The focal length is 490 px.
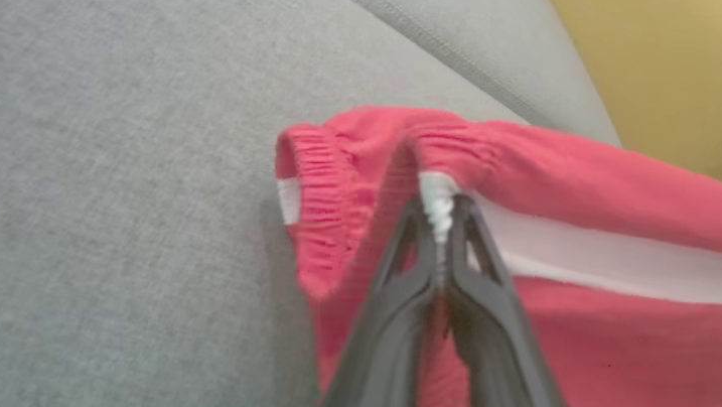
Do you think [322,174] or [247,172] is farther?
[247,172]

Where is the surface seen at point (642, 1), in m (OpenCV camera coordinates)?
(0.609, -0.440, 0.960)

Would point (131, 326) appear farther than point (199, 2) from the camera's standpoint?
No

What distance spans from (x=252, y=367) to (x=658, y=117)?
0.856m

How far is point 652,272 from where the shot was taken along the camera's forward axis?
128 millimetres

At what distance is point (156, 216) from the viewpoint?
0.579ft

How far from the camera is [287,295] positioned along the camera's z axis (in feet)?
0.610

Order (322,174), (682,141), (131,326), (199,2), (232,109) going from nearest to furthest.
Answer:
(131,326) → (322,174) → (232,109) → (199,2) → (682,141)

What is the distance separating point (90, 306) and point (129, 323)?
1.1 cm

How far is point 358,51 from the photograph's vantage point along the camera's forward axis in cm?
32.7

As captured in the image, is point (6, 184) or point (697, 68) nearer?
point (6, 184)

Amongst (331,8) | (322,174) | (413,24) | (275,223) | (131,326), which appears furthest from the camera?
(413,24)

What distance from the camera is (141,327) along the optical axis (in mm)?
156

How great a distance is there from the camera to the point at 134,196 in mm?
176

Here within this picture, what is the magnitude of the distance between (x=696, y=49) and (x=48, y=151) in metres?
0.961

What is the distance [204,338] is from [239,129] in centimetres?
9.2

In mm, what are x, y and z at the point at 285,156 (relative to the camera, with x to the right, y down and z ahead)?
(-29, -18, 196)

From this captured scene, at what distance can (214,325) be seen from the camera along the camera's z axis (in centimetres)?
16.7

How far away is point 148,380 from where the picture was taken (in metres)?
0.150

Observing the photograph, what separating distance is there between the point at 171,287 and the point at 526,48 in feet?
2.102

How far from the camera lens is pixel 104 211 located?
16.8 centimetres

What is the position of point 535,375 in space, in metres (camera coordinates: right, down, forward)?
(0.023, 0.023, 0.064)

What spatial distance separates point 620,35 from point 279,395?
1084mm
